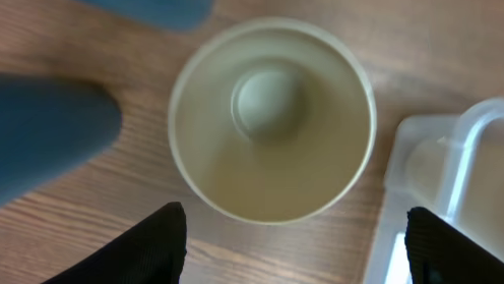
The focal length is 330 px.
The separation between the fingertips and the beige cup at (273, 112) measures 0.21 metres.
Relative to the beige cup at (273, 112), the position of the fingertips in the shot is lower.
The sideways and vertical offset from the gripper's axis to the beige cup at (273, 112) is 0.02 metres left and 0.07 metres down.
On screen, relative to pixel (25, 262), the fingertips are higher.
